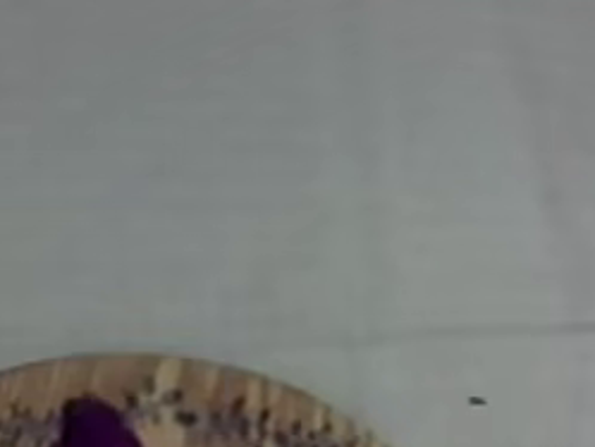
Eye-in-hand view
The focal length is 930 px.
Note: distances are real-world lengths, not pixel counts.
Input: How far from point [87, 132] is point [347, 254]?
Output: around 13.7 centimeters
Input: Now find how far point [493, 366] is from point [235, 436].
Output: around 13.4 centimeters
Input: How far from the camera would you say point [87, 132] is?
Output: around 43.0 centimeters
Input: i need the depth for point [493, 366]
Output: around 44.6 centimeters
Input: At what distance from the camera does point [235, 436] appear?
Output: around 40.3 centimeters
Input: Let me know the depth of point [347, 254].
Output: around 44.6 centimeters
